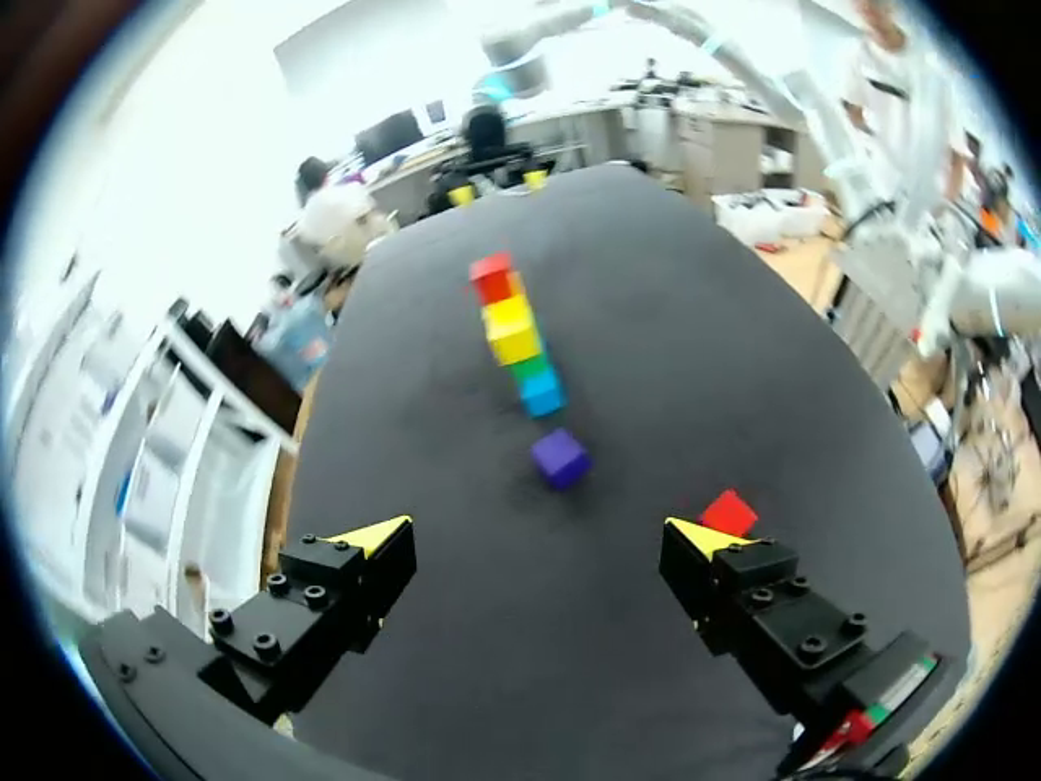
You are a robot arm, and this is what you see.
width check, the purple cube at pixel (x=558, y=459) vs 1.9 cm: is it wider
True or false?
True
Distance of the purple cube at pixel (x=558, y=459) from the lens (centimeters)?
Maybe 25.3 cm.
Depth to the red cube at pixel (x=729, y=511), please. (in centimeters)
Looks like 19.4 cm.
